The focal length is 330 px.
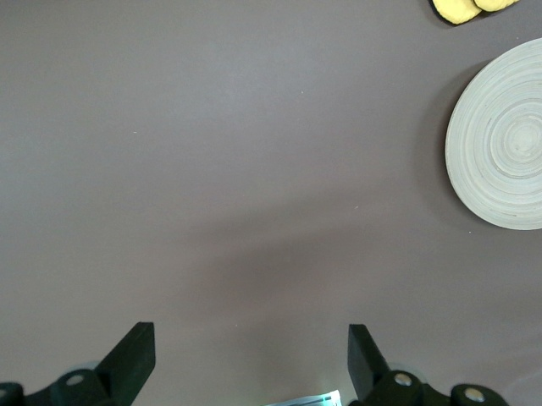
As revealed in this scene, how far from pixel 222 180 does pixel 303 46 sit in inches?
9.88

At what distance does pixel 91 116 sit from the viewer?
531 millimetres

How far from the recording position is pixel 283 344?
2.050ft

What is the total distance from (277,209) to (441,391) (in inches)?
19.74

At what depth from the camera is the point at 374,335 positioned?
0.624 metres

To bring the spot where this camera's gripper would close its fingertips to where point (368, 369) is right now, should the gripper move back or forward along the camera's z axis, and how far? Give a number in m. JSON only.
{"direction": "back", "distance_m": 0.049}

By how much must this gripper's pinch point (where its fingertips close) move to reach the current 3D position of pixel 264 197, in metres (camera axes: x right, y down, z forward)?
(-0.005, -0.078, 0.398)

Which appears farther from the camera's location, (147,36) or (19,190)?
(19,190)

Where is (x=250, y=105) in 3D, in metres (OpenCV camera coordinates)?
(-0.038, -0.164, 0.530)

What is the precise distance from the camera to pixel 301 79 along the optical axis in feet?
1.716

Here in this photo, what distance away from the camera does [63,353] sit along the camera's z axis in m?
0.623

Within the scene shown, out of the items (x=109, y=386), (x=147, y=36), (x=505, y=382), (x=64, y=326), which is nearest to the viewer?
(x=109, y=386)

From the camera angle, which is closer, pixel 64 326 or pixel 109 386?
pixel 109 386

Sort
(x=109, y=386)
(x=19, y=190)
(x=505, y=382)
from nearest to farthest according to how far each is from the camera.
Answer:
(x=109, y=386) < (x=19, y=190) < (x=505, y=382)

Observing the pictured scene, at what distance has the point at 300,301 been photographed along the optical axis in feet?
1.988

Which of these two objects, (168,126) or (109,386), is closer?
(109,386)

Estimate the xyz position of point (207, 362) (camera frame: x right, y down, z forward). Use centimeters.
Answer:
(-12.7, 30.2, 63.2)

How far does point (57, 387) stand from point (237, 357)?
0.579 m

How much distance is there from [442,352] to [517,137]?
0.417 m

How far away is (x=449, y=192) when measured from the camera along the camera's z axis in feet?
1.863

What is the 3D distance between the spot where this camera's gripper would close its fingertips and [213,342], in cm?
51.0

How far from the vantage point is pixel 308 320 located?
2.018 ft

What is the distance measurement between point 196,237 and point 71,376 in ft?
1.567

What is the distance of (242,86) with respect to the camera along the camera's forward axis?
52.4 cm

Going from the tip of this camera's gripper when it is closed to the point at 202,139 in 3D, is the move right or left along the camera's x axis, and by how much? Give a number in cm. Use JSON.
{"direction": "left", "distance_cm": 10.6}

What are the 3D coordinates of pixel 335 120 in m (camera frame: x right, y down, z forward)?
(0.102, -0.142, 0.538)

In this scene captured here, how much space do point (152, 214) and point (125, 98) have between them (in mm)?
194
